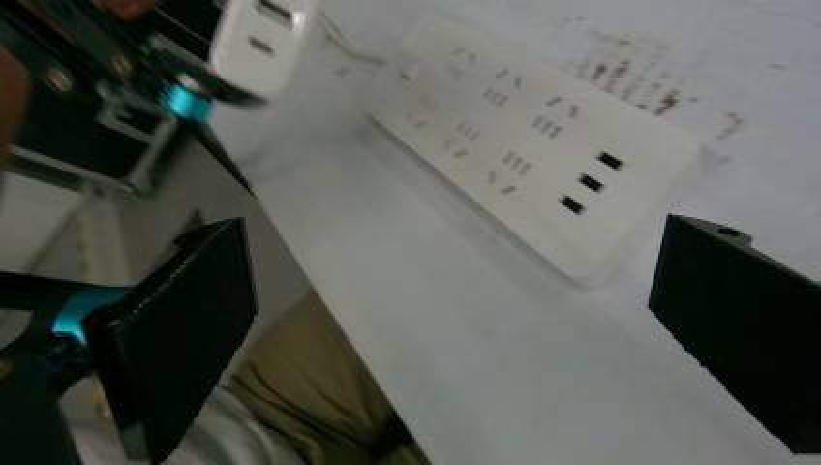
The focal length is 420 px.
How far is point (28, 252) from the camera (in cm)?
241.5
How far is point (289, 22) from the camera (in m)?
0.144
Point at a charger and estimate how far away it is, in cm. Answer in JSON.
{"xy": [262, 37], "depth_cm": 14.4}
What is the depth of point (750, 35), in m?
0.214
